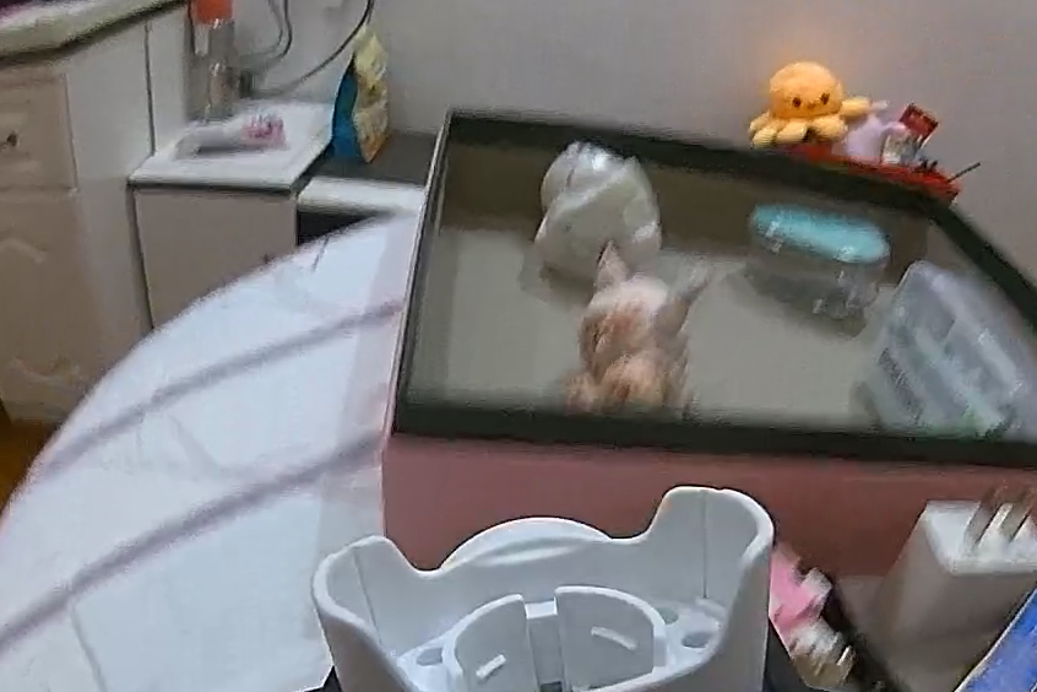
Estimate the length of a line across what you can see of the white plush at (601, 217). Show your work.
Actual span ≈ 5.4 cm
Endpoints: (541, 210), (659, 225)
Span in the image = √((659 − 541)² + (225 − 210)²) = 119 px
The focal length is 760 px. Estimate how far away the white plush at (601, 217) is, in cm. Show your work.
Distance = focal length × actual span / span in the image = 760 × 5.4 / 119 = 34.5 cm
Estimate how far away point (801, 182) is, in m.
0.379
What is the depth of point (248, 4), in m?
1.185
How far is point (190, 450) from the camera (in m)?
0.223
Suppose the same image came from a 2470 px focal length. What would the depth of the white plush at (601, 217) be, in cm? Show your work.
Distance = focal length × actual span / span in the image = 2470 × 5.4 / 119 = 112.1 cm
